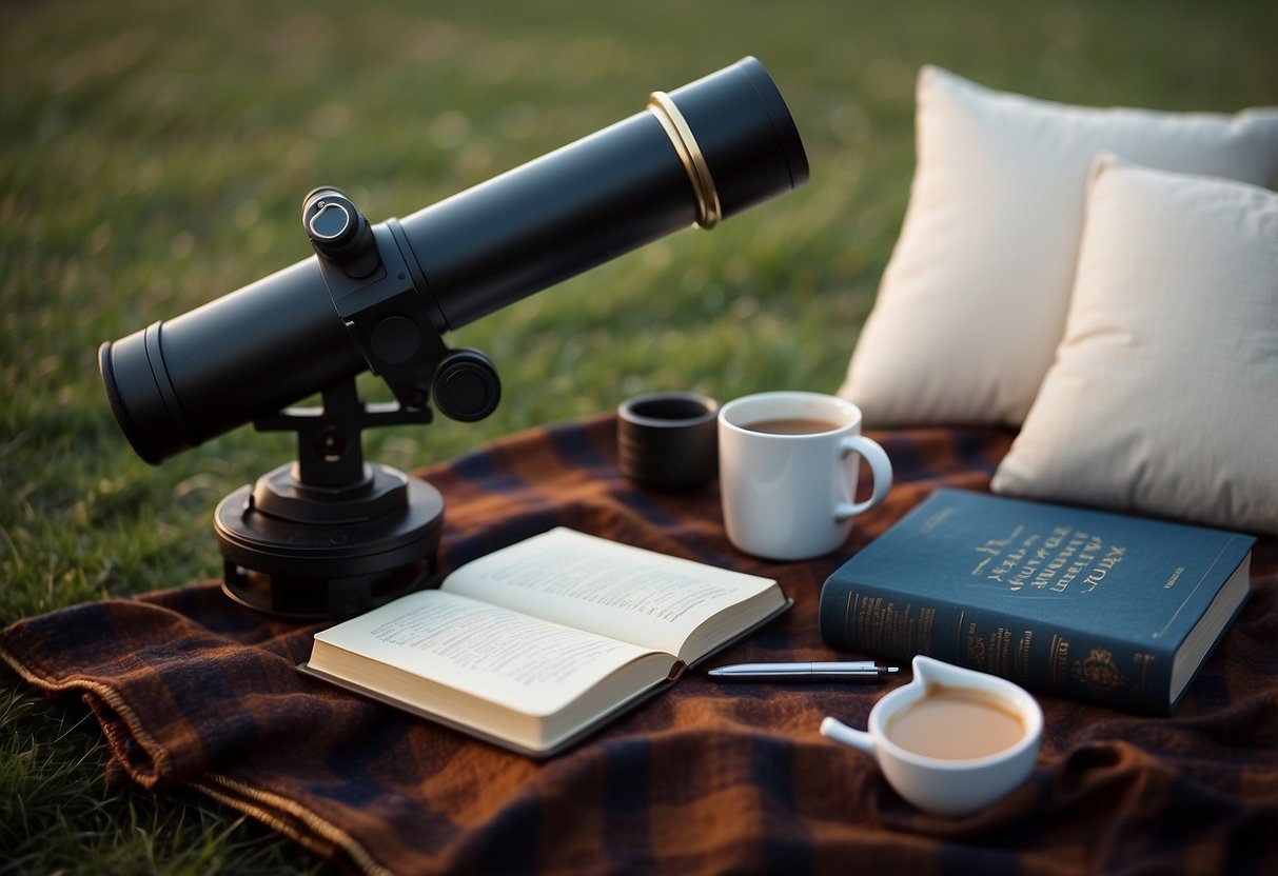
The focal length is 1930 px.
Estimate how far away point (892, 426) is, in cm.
132.8
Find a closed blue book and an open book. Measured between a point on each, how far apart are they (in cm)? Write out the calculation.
Closed blue book: at (1043, 595), depth ~ 99.2 cm
Open book: at (546, 639), depth ~ 98.5 cm
Difference in the image plane ~ 25.6 cm
Depth difference = 99.2 - 98.5 = 0.7 cm
Total distance = sqrt(difference in the image plane**2 + depth difference**2) = sqrt(25.6**2 + 0.7**2) = 25.6 cm
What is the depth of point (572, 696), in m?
0.923
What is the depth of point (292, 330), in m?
1.031
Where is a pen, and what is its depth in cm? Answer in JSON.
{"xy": [807, 671], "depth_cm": 98.9}
